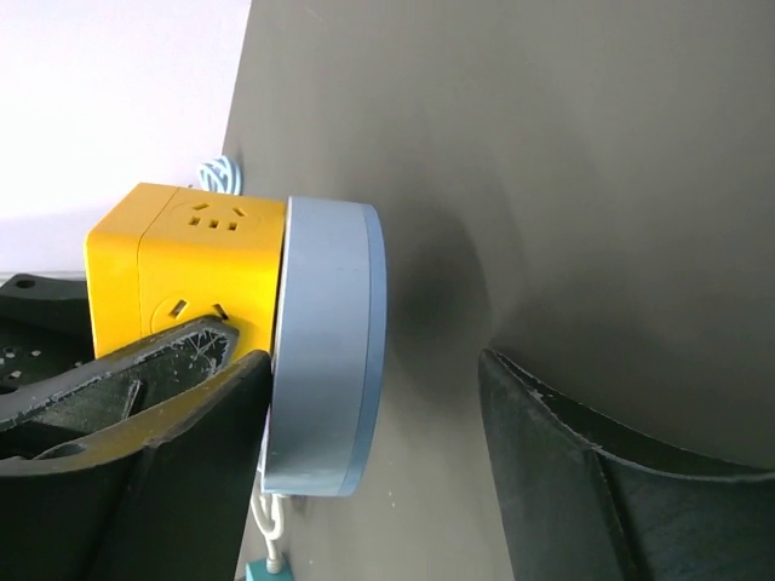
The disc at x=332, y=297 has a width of 0.028 metres.
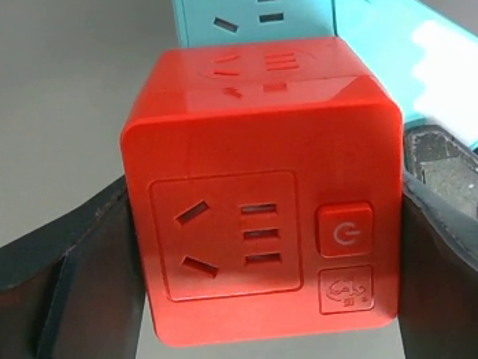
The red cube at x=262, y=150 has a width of 0.057 metres.
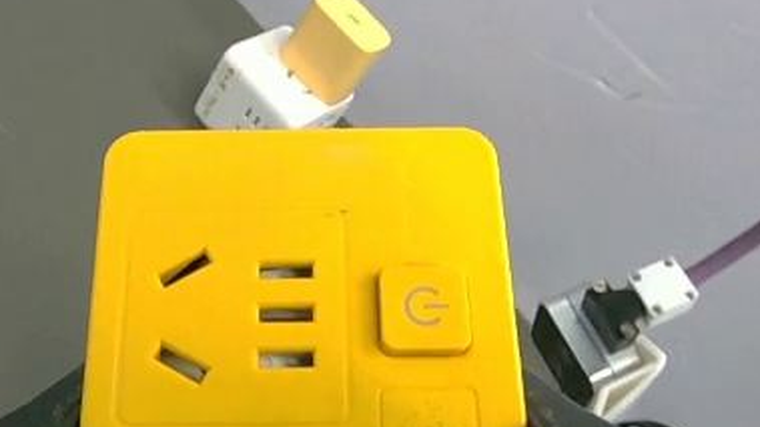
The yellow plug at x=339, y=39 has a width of 0.043 metres.
